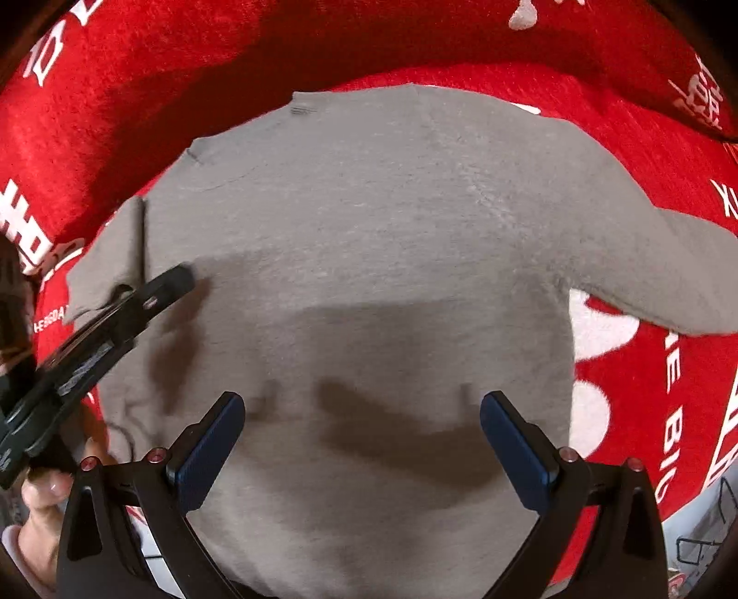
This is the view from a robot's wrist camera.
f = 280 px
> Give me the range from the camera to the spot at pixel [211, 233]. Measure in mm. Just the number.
194
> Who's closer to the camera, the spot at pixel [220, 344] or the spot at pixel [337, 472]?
spot at pixel [337, 472]
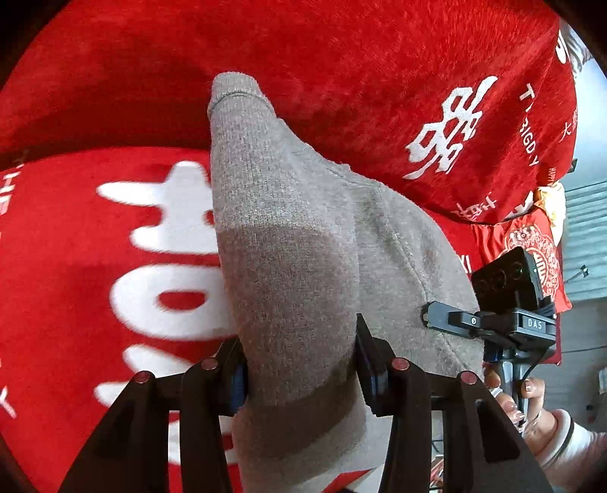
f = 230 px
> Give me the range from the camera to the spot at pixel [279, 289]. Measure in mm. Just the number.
93
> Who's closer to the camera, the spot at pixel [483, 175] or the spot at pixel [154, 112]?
spot at pixel [154, 112]
